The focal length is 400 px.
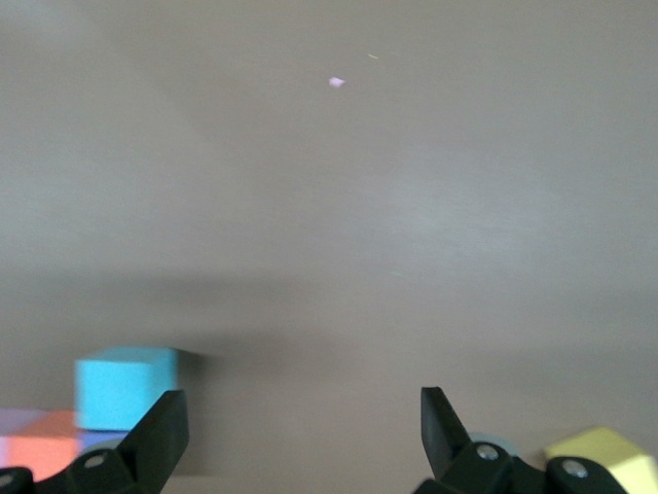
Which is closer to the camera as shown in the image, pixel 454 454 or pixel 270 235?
pixel 454 454

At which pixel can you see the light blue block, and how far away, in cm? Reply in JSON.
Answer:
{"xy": [124, 386], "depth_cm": 33.6}

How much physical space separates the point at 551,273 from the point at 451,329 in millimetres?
118

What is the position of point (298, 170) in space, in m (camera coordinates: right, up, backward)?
(-0.033, 0.079, -0.402)

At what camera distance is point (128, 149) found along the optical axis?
39.9cm

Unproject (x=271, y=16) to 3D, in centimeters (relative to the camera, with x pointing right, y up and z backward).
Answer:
(-6.0, 23.5, -40.1)

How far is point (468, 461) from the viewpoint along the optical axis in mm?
101

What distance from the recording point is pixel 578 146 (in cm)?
40.6

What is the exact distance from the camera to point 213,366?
1.312 feet

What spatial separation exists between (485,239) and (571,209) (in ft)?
0.309

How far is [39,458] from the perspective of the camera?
33.6cm

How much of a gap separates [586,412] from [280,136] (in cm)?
42.3

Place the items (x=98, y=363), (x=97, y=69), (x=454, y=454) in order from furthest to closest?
(x=97, y=69), (x=98, y=363), (x=454, y=454)

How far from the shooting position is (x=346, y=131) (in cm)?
40.3

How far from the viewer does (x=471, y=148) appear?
15.93 inches

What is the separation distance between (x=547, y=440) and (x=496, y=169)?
284 mm

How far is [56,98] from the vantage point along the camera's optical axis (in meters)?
0.398

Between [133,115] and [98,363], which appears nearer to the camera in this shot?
[98,363]
